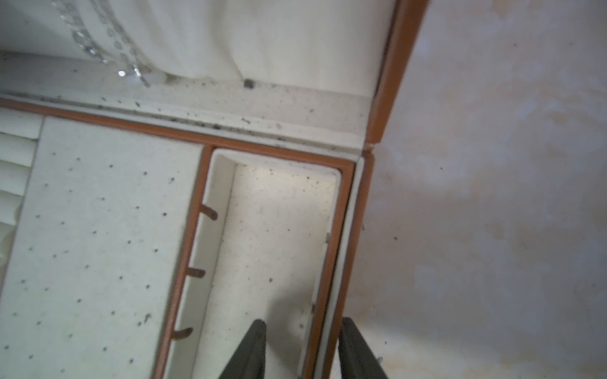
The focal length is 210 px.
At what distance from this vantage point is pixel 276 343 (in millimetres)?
89

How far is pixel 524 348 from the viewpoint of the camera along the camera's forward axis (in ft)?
0.379

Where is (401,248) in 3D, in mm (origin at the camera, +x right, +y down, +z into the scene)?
(62, 28, 129)

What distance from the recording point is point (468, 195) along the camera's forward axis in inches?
4.93

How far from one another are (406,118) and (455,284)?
9.6cm

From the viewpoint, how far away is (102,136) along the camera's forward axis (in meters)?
0.099

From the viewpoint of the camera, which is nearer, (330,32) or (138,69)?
(330,32)

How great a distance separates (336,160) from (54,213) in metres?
0.132

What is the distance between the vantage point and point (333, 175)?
0.084 meters

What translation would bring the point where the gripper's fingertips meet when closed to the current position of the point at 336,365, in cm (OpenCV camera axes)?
(1.7, 2.6, 1.0)

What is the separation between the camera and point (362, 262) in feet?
0.431

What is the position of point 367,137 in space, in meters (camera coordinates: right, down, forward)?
(0.024, -0.021, 0.076)

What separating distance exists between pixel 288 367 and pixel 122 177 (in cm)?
10.6

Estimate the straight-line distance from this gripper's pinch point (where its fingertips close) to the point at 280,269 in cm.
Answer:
2.3

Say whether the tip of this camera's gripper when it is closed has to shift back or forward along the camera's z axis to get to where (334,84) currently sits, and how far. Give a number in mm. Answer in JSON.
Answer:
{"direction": "back", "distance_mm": 21}

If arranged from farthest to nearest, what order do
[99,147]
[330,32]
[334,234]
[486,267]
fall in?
[486,267] > [99,147] > [334,234] > [330,32]

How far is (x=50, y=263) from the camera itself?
0.097 m

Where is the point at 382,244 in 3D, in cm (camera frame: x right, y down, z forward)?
(5.0, 2.6, 13.1)

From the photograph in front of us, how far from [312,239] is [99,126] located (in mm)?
111

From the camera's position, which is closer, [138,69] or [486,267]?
[138,69]

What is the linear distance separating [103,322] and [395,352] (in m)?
0.149

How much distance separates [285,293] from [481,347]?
118 mm

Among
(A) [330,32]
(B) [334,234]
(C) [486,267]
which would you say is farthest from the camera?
(C) [486,267]

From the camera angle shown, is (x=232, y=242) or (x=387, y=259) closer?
(x=232, y=242)

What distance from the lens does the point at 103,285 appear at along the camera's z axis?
9.2 cm

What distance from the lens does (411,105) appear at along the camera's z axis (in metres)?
0.134

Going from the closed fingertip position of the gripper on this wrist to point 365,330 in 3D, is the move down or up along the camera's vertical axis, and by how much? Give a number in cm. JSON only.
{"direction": "down", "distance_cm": 2.3}
